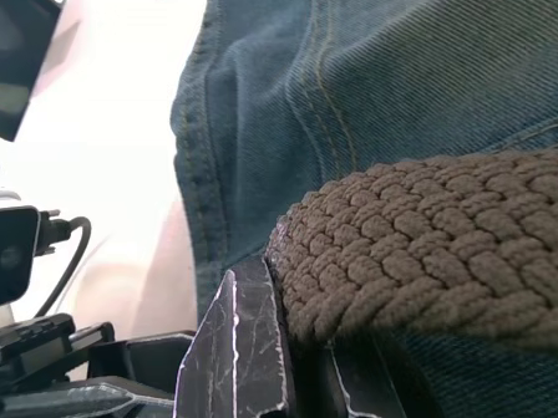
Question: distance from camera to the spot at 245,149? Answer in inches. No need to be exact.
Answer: Around 8 in

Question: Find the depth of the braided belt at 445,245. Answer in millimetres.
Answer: Around 64 mm

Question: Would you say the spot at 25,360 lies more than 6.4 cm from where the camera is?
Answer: Yes

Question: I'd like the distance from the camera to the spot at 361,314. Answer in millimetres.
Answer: Around 62 mm

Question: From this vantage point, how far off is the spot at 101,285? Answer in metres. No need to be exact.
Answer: Around 0.27 m

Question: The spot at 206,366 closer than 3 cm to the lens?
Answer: No

